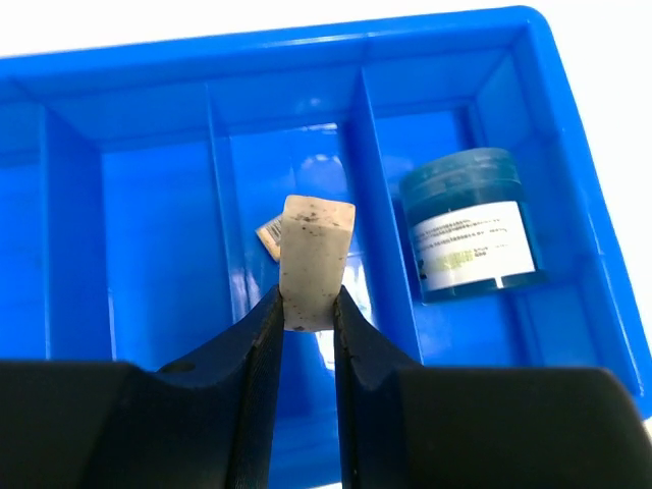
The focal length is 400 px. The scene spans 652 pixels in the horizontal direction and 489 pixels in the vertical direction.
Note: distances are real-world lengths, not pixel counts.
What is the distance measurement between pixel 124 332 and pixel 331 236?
7.05 inches

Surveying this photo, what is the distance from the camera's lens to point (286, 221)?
110 millimetres

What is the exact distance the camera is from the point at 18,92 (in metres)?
0.186

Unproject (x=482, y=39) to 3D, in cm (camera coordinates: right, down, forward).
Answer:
(8.0, -10.8, 20.2)

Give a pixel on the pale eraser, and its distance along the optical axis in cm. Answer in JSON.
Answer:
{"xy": [317, 260], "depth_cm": 11.8}

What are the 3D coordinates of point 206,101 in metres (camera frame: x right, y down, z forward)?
(-0.066, -0.082, 0.217)

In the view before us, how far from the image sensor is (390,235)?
0.669 ft

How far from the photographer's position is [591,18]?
0.989 feet

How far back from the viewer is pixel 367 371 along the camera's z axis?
0.244 ft

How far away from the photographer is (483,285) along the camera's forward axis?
0.188m

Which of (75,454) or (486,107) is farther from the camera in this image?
(486,107)

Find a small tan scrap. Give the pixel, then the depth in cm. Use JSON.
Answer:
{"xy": [270, 232], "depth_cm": 23.0}

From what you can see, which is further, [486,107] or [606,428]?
[486,107]

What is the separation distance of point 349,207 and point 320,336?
0.461 ft

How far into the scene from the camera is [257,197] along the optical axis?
0.832 feet

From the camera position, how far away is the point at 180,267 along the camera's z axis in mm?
243

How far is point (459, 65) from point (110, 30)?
0.238 metres

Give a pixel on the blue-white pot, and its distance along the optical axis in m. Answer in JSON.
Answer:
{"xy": [468, 218], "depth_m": 0.193}

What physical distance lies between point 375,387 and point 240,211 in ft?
0.729

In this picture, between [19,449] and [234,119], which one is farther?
[234,119]
